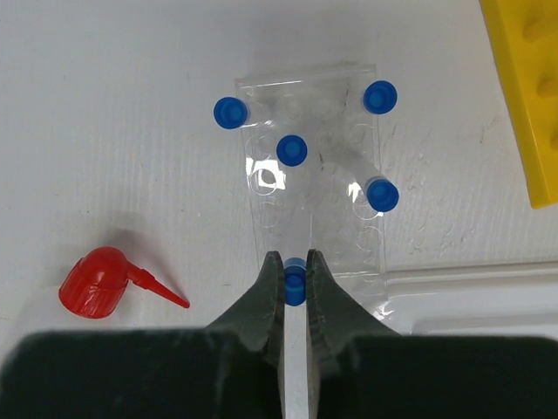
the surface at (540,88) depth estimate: 203 millimeters.
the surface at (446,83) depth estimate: 222 millimeters.
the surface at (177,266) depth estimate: 264 millimeters.
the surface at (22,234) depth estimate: 271 millimeters.
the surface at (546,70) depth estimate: 201 millimeters.
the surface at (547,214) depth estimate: 231 millimeters.
